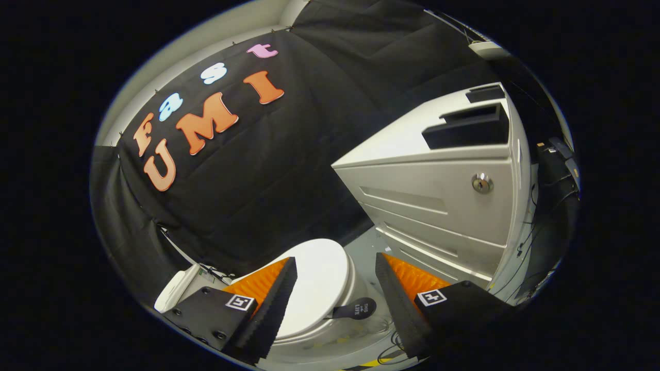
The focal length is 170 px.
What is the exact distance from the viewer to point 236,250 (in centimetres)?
99.8

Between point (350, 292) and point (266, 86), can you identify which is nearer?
point (350, 292)

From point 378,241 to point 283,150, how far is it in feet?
2.73

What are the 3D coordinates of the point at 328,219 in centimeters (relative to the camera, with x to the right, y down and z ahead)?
(-4.8, 26.1, 118.8)

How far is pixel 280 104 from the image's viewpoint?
0.88 m

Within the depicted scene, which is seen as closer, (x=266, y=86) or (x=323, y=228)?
(x=266, y=86)

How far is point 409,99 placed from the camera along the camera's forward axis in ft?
2.91

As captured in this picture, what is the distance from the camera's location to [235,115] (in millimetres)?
791

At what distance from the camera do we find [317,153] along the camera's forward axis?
1040 mm

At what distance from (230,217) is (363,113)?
1.23 meters

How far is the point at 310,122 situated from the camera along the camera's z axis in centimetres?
97.6

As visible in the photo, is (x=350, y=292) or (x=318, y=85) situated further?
(x=318, y=85)

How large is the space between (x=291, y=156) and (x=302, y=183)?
0.689 ft

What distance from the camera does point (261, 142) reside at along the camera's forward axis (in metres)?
0.90

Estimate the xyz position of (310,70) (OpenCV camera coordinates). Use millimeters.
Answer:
(-167, -937, 850)

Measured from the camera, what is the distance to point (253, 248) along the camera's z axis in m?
1.05

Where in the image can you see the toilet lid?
[317, 279]

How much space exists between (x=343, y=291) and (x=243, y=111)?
43.63 inches
